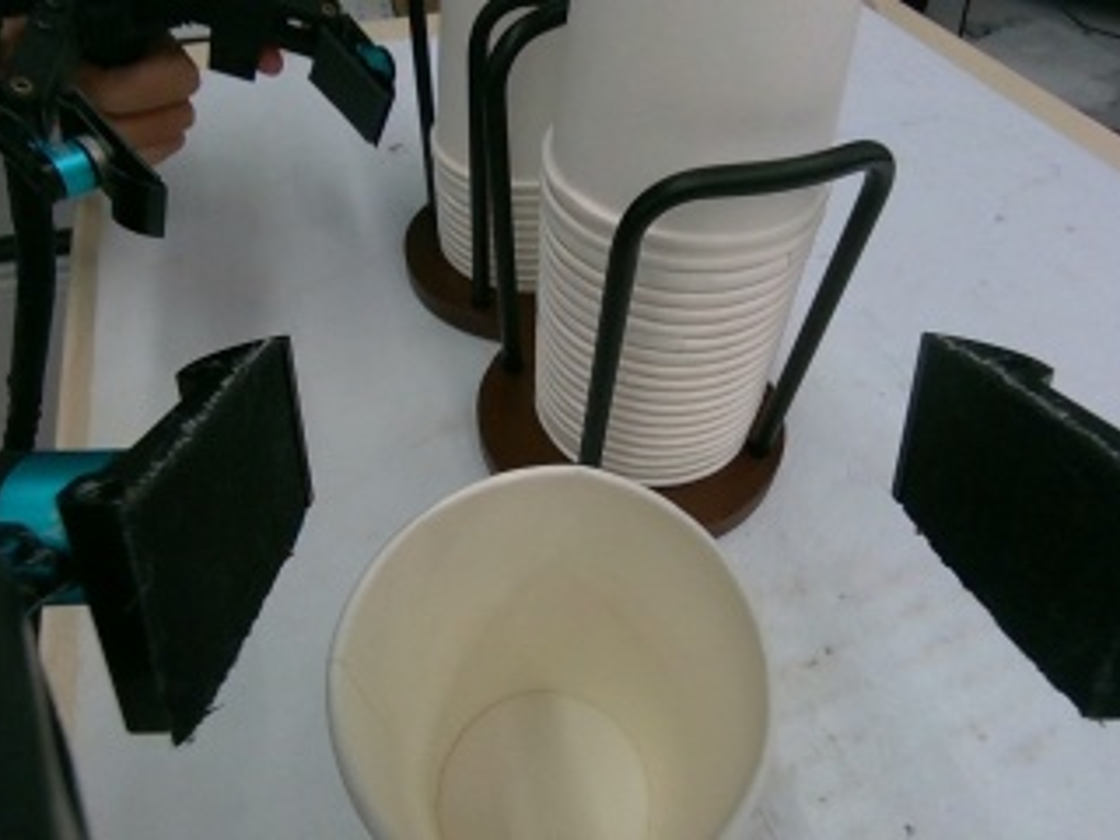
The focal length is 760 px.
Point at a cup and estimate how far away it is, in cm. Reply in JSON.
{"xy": [554, 659], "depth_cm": 19.5}
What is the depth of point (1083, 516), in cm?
7.5
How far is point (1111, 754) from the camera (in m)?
0.203
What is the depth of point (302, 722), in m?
0.205
